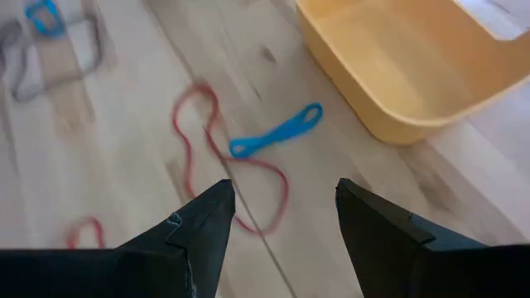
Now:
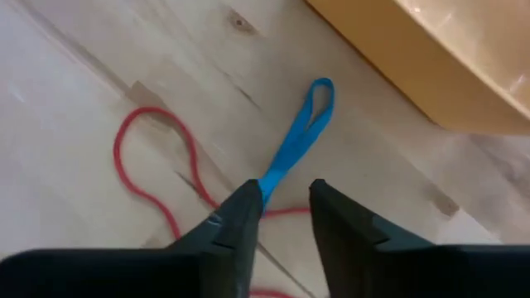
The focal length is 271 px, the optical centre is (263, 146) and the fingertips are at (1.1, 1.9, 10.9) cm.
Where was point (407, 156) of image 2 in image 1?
[350, 155]
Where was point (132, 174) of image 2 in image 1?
[179, 122]
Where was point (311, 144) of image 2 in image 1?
[292, 134]
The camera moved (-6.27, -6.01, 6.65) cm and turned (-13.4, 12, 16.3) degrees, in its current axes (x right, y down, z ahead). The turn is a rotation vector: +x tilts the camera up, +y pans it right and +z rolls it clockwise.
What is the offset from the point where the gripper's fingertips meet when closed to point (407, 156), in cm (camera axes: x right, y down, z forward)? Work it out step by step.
Match in image 1: (350, 155)
Lens distortion: small
Corrected for the turn = (350, 155) rotated by (13.4, -12, -16.3) degrees = (283, 76)
Parallax in x = 283 - 407 = -124 px
Pixels from centre = 283 - 263 = 20 px
Depth = (focal length * move right - pixels from centre * move ahead) / parallax = (271 * (-6.27) - 20 * 6.65) / (-124) = (-1699.17 - 133) / (-124) = -1832.17 / (-124) = 14.8 cm
Right of the camera = (x - centre x) * depth / focal length = (407 - 263) * 14.8 / 271 = 7.9 cm
Down from the camera = (y - centre y) * depth / focal length = (156 - 146) * 14.8 / 271 = 0.5 cm
From the fingertips = (right, down, depth) - fingertips = (7.9, 0.5, 14.8) - (1.1, 1.9, 10.9) = (6.8, -1.4, 3.9) cm
Between the fingers? no
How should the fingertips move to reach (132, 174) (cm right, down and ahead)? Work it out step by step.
Match in image 1: (179, 122)
Lens distortion: small
Corrected for the turn = (179, 122) rotated by (13.4, -12, -16.3) degrees = (93, 88)
Parallax in y = 88 - 174 = -86 px
Pixels from centre = 88 - 146 = -58 px
Depth = (focal length * move down - pixels from centre * move ahead) / parallax = (271 * (-6.01) - (-58) * 6.65) / (-86) = (-1628.71 - (-385.7)) / (-86) = -1243.01 / (-86) = 14.5 cm
Right of the camera = (x - centre x) * depth / focal length = (132 - 263) * 14.5 / 271 = -7.0 cm
Down from the camera = (y - centre y) * depth / focal length = (174 - 146) * 14.5 / 271 = 1.5 cm
From the fingertips = (right, down, depth) - fingertips = (-7.0, 1.5, 14.5) - (1.1, 1.9, 10.9) = (-8.1, -0.4, 3.6) cm
Between the fingers? no
